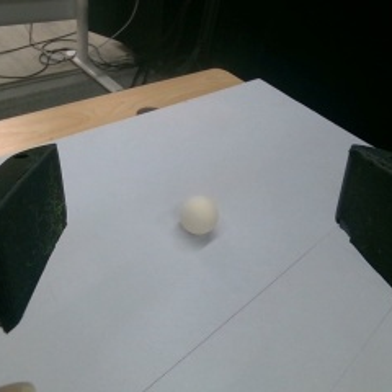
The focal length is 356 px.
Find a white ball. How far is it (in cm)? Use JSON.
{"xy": [198, 214], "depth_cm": 34.9}
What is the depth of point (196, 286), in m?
0.327
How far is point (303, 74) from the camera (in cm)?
137.4
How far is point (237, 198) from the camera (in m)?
0.427
